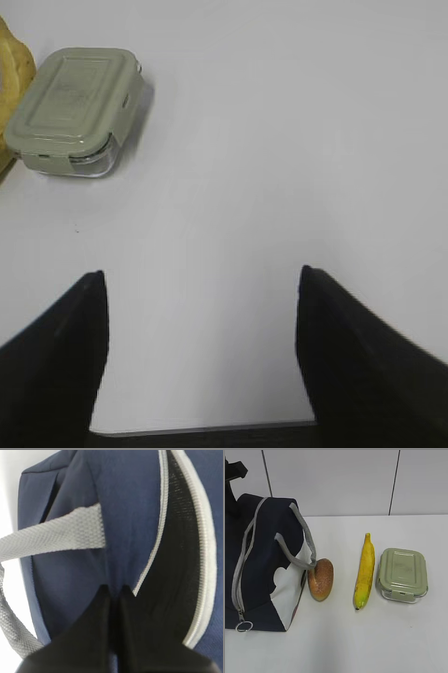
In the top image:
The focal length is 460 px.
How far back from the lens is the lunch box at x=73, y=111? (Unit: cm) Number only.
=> 40.7
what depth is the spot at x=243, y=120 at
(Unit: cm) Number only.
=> 46.5
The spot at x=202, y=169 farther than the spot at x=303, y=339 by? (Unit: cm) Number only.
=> 32.1
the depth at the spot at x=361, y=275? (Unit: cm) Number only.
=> 36.8
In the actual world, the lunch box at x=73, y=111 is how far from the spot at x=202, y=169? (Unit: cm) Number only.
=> 12.9
